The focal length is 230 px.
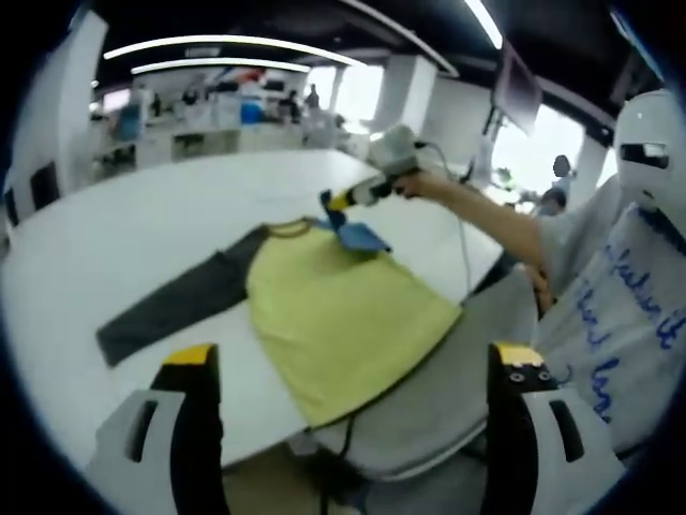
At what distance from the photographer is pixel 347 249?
53.5cm

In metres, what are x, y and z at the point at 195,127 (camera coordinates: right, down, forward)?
(-1.589, -1.261, 1.660)

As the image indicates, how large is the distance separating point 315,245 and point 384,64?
5732mm

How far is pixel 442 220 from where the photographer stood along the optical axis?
33.12 inches

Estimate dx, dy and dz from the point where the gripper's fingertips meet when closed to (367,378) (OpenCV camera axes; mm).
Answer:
(24, 131, 167)

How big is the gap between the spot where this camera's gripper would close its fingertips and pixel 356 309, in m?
0.277

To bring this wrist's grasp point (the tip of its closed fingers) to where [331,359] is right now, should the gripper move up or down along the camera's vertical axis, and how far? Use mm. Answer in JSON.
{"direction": "down", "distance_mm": 107}

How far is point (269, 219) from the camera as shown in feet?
1.889

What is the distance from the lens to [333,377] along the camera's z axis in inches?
11.12

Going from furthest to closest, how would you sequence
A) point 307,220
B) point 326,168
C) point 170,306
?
point 326,168 → point 307,220 → point 170,306

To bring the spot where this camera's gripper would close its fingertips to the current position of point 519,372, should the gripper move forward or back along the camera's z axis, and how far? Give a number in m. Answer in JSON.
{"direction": "back", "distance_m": 0.058}

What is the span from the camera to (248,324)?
31.8cm

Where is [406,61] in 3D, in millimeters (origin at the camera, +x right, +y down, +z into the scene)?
(1108, -3821, 3328)

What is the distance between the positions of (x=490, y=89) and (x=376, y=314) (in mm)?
5511

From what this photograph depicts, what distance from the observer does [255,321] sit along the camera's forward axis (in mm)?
322

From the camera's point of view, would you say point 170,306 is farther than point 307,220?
No

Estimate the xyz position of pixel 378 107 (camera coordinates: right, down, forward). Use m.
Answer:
(0.583, -3.090, 4.212)

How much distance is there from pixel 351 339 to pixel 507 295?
0.308 meters

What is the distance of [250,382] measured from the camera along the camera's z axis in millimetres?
245

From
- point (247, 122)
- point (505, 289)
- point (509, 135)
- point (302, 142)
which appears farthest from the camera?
point (509, 135)

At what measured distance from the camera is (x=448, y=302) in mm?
460

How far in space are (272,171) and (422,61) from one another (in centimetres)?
456.1

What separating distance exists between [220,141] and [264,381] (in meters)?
4.471

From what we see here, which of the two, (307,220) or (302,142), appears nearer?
(307,220)

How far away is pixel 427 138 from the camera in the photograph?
4.780 metres

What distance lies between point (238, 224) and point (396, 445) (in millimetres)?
559
